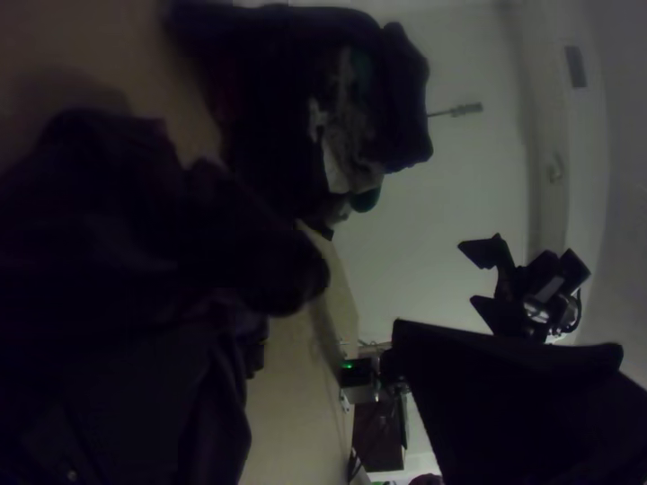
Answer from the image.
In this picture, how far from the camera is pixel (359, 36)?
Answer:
Its depth is about 27.3 cm.
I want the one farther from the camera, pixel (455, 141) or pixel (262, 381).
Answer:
Pixel (455, 141), I'd say.
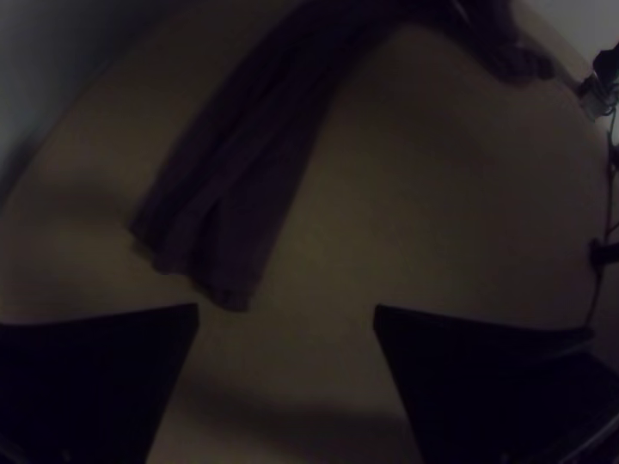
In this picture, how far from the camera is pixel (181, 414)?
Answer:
Its depth is about 22.1 cm.
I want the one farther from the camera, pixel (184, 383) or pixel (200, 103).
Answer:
Pixel (200, 103), I'd say.
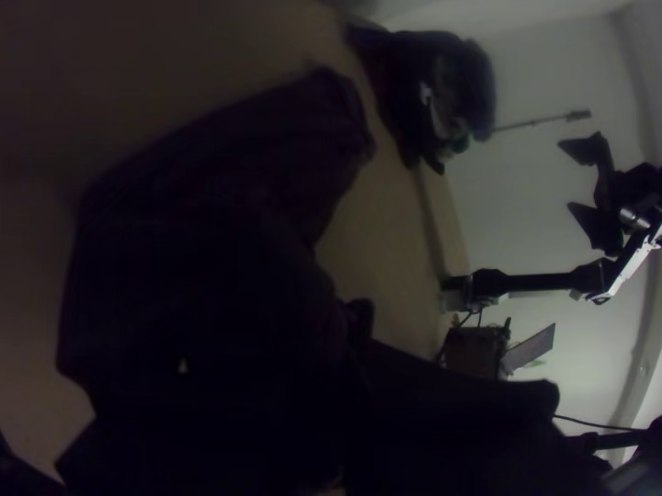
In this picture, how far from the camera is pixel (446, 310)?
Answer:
Its depth is about 69.8 cm.
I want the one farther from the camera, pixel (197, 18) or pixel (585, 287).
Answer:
Pixel (585, 287), I'd say.
